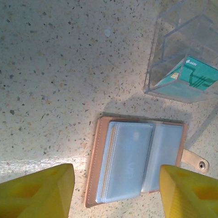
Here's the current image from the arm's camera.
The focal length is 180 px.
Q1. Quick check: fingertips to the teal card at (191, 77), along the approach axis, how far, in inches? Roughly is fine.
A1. I'd say 6 inches.

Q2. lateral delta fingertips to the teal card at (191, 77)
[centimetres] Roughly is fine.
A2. 9 centimetres right, approximately.

